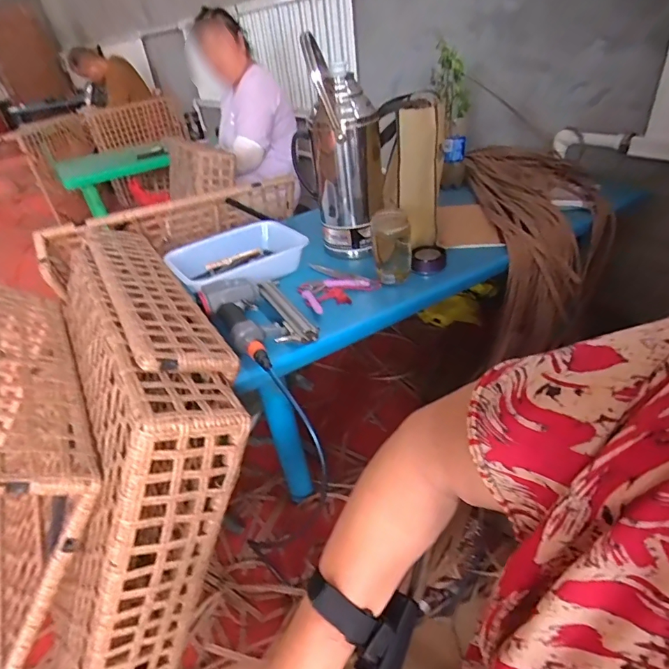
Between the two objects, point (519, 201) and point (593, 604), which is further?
point (519, 201)

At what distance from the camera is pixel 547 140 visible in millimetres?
1848

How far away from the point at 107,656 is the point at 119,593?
0.118 metres

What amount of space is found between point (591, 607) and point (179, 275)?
0.895 metres

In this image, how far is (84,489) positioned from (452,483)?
1.572 ft

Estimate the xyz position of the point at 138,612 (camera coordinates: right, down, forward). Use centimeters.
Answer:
(-26.2, 37.1, 58.6)

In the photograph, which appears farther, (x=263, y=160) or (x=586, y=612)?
(x=263, y=160)

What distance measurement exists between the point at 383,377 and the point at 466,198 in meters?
0.701

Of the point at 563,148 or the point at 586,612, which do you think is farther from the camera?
the point at 563,148

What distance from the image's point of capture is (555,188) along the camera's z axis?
1.320m

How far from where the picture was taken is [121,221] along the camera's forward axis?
3.576 ft

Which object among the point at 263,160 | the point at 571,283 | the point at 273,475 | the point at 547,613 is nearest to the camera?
the point at 547,613

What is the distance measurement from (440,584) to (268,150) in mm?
1780

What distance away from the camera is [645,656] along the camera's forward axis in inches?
6.97

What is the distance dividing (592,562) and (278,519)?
98.1cm

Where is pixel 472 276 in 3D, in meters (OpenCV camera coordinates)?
(0.309, -0.129, 0.984)

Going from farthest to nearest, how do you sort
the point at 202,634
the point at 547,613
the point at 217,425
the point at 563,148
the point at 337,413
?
the point at 563,148, the point at 337,413, the point at 202,634, the point at 217,425, the point at 547,613

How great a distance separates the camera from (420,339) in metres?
1.709

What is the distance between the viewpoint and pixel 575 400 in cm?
21.1

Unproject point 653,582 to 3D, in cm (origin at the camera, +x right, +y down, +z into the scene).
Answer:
(12.8, 9.9, 17.6)

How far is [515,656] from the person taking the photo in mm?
246

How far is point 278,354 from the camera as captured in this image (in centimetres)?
77.0

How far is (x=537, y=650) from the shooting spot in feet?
0.760
